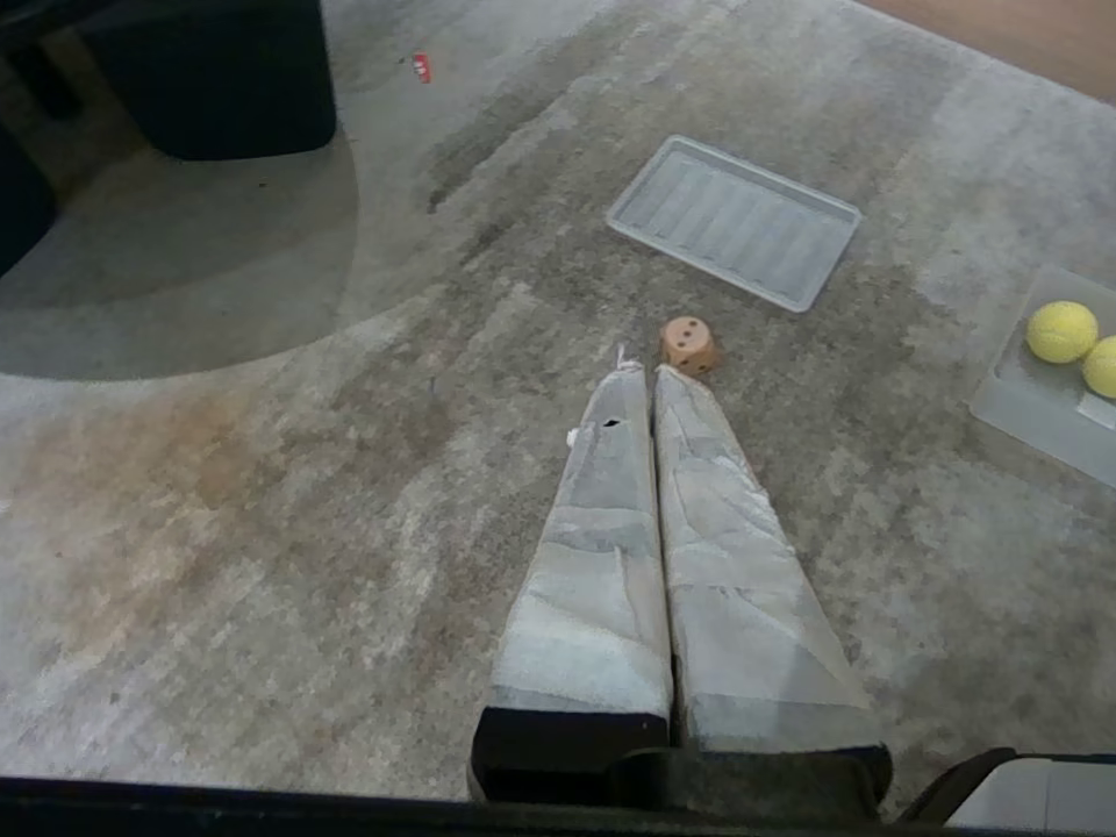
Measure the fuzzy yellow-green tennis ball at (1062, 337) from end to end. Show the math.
Real span ≈ 6.6 cm
Edges: (1062, 301), (1062, 363)
Span in the image = 363 − 301 = 62 px
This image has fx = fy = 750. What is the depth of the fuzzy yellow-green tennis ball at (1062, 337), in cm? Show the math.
Depth = focal length × real span / span in the image = 750 × 6.6 / 62 = 79.8 cm
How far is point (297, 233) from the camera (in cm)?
93.8
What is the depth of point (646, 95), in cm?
105.6
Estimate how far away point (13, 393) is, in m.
0.831
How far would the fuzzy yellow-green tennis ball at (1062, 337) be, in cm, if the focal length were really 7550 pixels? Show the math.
Depth = focal length × real span / span in the image = 7550 × 6.6 / 62 = 803.7 cm
